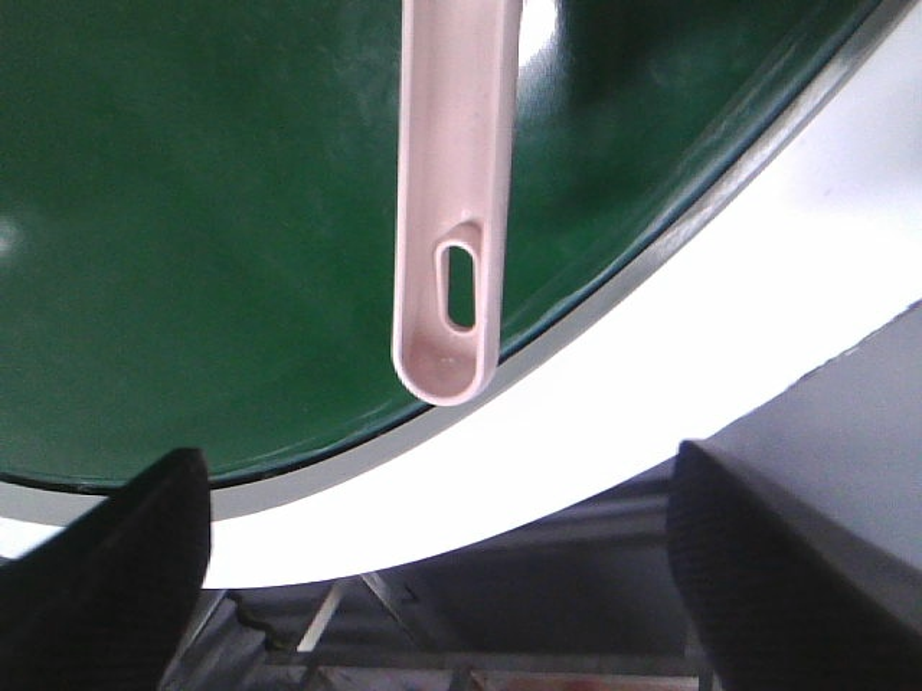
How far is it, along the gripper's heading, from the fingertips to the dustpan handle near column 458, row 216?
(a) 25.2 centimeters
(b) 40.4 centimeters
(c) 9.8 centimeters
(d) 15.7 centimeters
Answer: c
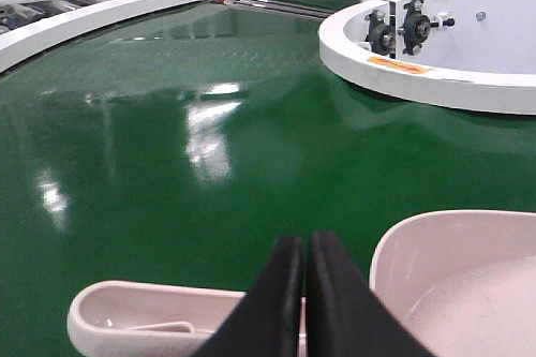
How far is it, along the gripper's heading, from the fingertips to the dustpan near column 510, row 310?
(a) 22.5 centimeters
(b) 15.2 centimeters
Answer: b
